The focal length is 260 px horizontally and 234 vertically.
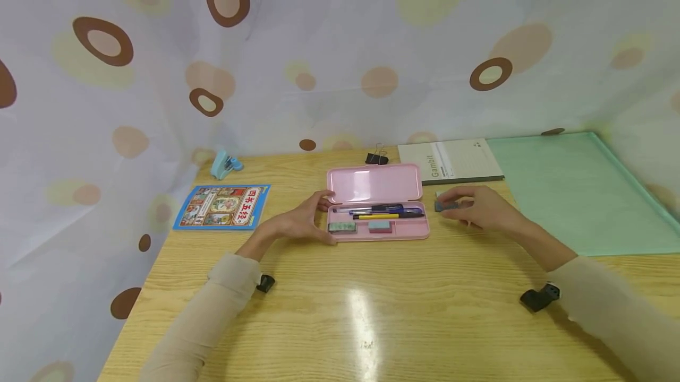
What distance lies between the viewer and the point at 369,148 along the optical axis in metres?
0.674

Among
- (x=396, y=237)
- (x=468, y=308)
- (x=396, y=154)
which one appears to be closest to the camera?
(x=468, y=308)

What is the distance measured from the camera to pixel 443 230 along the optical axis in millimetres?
514

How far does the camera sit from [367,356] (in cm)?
40.0

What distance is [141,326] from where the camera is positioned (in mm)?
480

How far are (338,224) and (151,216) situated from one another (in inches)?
17.43

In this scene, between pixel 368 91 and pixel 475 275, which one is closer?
pixel 475 275

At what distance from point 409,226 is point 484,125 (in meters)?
0.329

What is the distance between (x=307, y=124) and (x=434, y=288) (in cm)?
47.0

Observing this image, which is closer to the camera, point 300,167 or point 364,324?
point 364,324

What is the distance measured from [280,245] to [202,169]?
376 mm

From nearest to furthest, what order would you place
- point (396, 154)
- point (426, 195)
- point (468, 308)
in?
1. point (468, 308)
2. point (426, 195)
3. point (396, 154)

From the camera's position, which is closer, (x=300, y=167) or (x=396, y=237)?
(x=396, y=237)

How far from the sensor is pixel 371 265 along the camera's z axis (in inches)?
19.22

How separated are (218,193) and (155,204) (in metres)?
0.144

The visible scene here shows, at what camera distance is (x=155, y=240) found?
0.627m

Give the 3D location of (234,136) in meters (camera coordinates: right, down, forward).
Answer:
(-0.253, -0.157, 0.669)

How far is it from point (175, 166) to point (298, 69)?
15.42 inches

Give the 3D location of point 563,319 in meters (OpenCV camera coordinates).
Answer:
(0.338, 0.209, 0.388)

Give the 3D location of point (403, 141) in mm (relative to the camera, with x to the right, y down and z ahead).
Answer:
(177, -144, 665)

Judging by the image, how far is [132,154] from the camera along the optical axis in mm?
538

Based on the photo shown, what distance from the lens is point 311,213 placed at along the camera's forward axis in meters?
0.510

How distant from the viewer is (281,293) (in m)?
0.484
